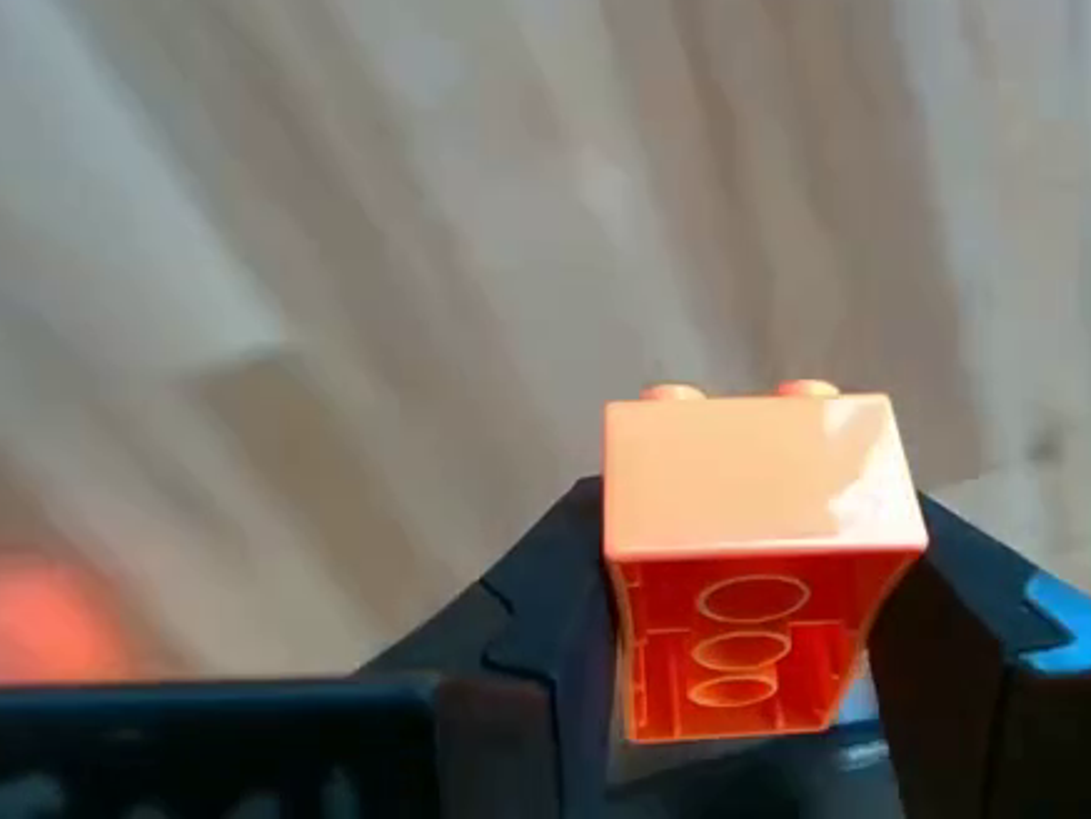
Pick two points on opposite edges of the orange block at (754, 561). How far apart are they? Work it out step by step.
Physical span ≈ 3.0 cm
Edges: (608, 564), (915, 558)
Span in pixels = √((915 - 608)² + (564 - 558)²) = 307 px
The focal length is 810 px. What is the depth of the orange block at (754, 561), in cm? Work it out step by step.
Depth = focal length × physical span / span in pixels = 810 × 3.0 / 307 = 7.9 cm
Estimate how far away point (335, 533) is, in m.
0.234
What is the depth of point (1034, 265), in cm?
20.4
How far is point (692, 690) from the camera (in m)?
0.101
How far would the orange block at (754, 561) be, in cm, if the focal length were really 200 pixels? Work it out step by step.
Depth = focal length × physical span / span in pixels = 200 × 3.0 / 307 = 2.0 cm
